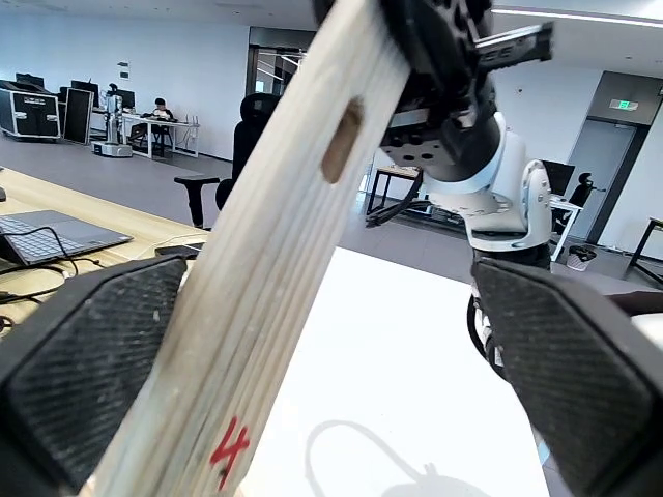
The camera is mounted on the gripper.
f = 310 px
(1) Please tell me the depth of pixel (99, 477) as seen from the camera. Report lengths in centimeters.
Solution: 7.7 cm from the camera.
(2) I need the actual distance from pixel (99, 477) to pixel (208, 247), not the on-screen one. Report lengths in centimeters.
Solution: It comes to 6.3 cm.
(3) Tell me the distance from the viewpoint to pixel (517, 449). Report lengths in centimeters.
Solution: 43.7 cm, roughly.
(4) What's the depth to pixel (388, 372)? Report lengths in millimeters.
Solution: Approximately 541 mm.
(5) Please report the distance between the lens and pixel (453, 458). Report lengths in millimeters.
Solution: The camera is 410 mm from pixel (453, 458).
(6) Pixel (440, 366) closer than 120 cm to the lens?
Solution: Yes.
